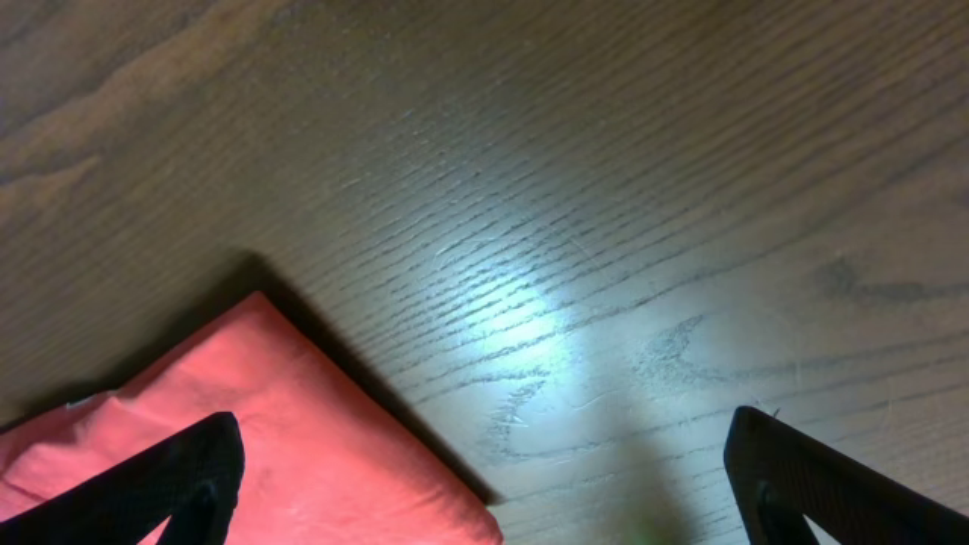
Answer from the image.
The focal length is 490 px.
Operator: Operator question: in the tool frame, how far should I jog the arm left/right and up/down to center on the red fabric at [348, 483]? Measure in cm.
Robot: 7.0cm to the left and 13.8cm down
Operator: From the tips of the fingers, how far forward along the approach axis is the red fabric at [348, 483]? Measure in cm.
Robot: 11.5cm
